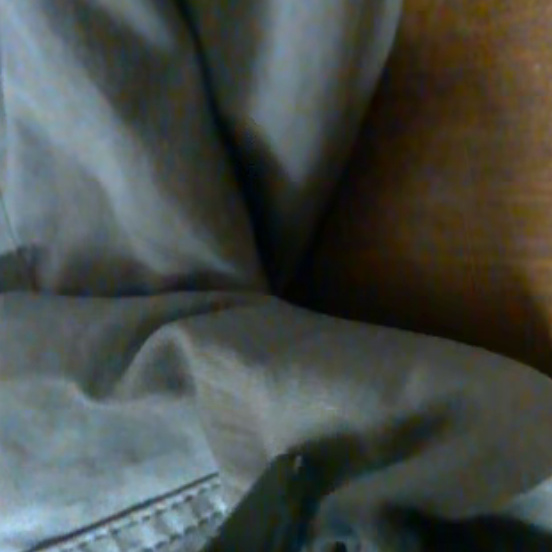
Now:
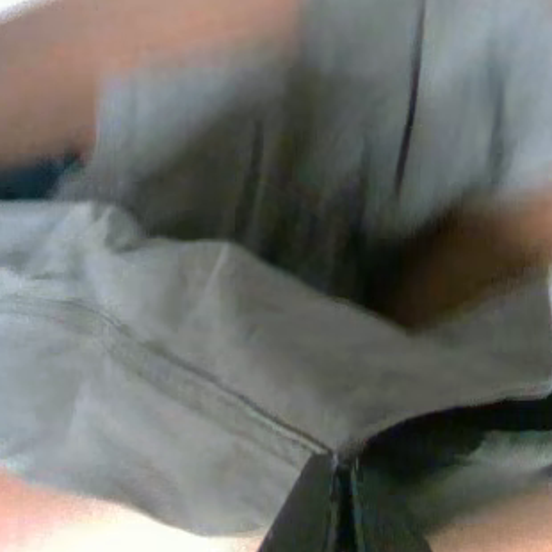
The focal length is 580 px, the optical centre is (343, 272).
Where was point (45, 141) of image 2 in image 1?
out of view
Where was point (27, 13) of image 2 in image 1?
out of view
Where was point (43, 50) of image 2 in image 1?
out of view
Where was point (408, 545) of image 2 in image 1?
on the gripper
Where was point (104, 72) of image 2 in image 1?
out of view
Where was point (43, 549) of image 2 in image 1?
out of view
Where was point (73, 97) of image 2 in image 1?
out of view
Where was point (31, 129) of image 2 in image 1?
out of view
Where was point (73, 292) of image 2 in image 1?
out of view
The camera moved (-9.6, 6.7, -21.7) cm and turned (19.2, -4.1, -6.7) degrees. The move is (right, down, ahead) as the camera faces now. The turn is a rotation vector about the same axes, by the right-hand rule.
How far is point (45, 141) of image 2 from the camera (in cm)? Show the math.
Same point in image 1: out of view, so can't triangulate
Depth ≈ 61.5 cm
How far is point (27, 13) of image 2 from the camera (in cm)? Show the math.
Same point in image 1: out of view, so can't triangulate
Depth ≈ 68.7 cm
